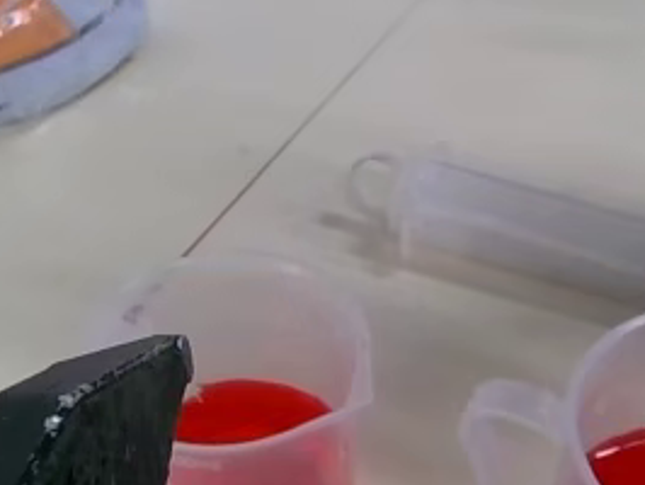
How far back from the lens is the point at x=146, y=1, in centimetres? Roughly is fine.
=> 62 cm.
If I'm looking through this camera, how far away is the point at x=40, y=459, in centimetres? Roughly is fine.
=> 7 cm.
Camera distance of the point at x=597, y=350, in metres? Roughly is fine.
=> 0.23 m.
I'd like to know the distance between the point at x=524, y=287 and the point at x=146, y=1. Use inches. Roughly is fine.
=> 14 in.
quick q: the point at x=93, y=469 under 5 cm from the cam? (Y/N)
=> N.
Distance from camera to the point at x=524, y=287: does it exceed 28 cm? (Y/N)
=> Y.
